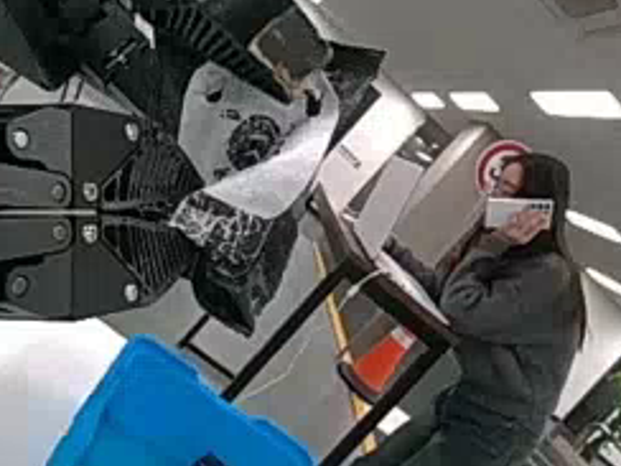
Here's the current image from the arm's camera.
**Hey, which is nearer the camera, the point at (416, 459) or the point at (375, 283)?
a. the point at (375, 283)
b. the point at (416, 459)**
a

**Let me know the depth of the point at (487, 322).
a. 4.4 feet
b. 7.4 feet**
a

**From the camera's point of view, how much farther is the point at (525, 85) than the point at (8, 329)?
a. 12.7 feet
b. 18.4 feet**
a

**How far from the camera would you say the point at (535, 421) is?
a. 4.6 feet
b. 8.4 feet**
a

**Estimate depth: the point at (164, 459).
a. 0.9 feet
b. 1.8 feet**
b

